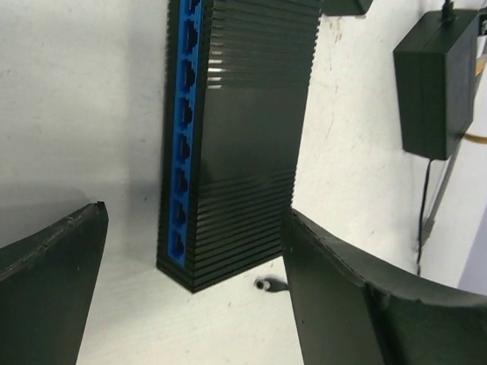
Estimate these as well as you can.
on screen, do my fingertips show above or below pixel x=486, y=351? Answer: The fingertips appear above pixel x=486, y=351 in the frame.
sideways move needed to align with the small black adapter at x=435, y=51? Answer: Best guess: 162mm right.
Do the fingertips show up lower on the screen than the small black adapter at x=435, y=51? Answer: Yes.
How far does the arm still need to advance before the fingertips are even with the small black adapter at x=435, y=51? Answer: Close to 148mm.
